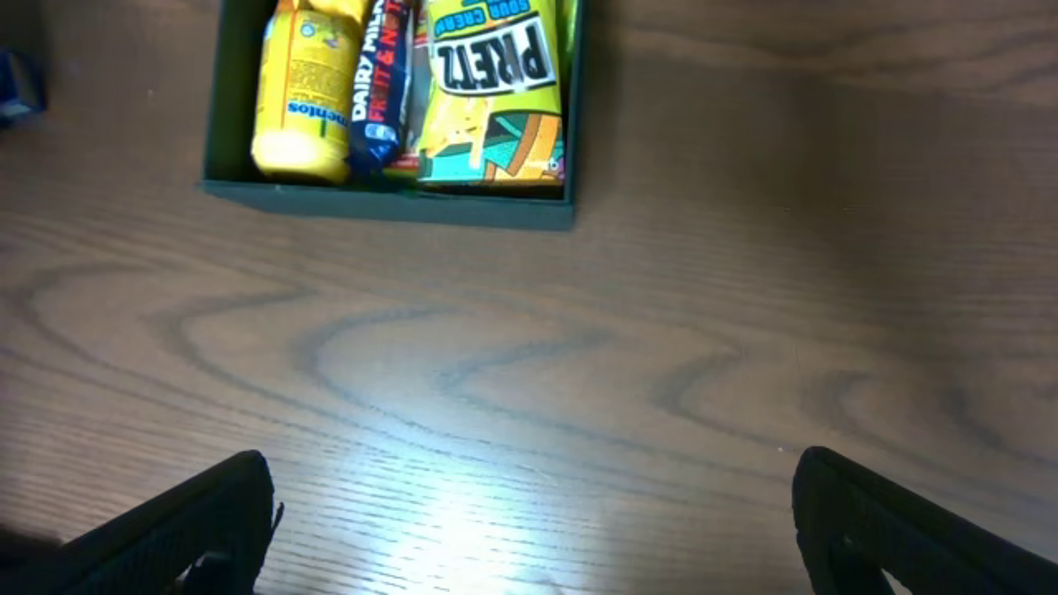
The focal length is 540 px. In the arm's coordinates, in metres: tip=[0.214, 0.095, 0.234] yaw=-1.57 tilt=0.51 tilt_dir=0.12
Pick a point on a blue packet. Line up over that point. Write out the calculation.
Blue packet: at (384, 65)
Going straight down, the gripper lands at: (551, 382)
Error right in the image ≈ -0.095 m
Error up in the image ≈ 0.182 m
Image right, in the arm's axes = (cos(yaw), sin(yaw)) = (cos(-1.57), sin(-1.57)) = (0.001, -1.000)
Image up, in the arm's axes = (-sin(yaw), cos(yaw)) = (1.000, 0.001)
Move = error right × image right + error up × image up = -0.095 × (0.001, -1.000) + 0.182 × (1.000, 0.001) = (0.182, 0.095) m
New position = tip + move = (0.214, 0.095) + (0.182, 0.095) = (0.396, 0.190) m
Length of the move = √(0.182² + 0.095²) = 0.205 m
Already lined up (within 0.02 m)? 0.205 ≥ 0.02, so no
